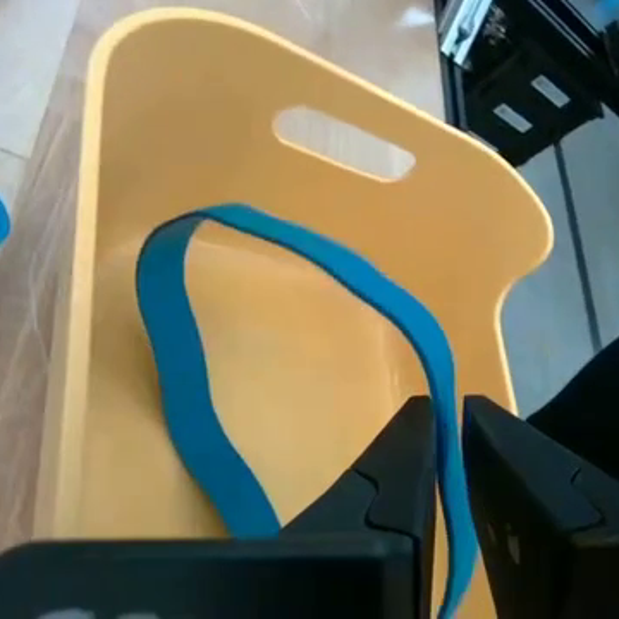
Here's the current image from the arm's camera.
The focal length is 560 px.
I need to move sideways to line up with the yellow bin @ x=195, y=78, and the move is 56mm left.
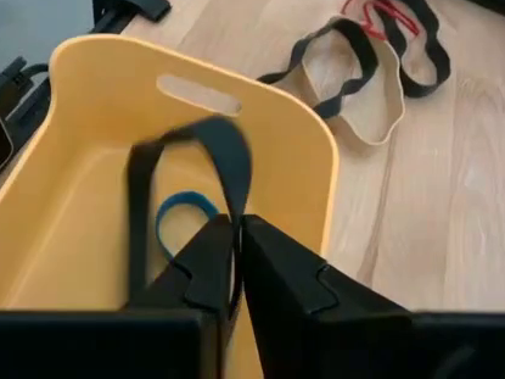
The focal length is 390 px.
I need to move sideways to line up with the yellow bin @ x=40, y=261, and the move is 90mm left.
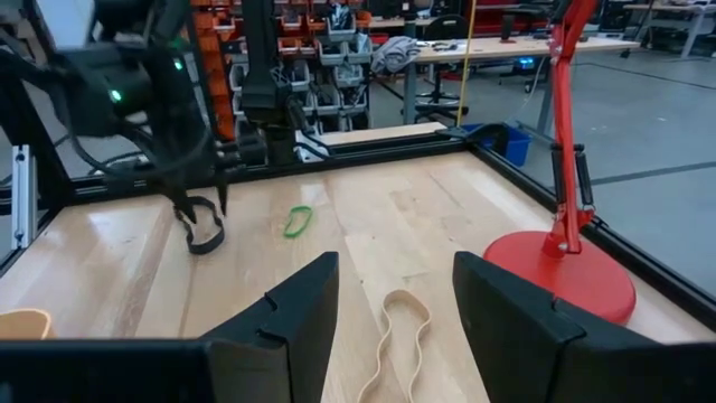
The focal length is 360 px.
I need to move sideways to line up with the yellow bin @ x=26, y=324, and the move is 270mm left.
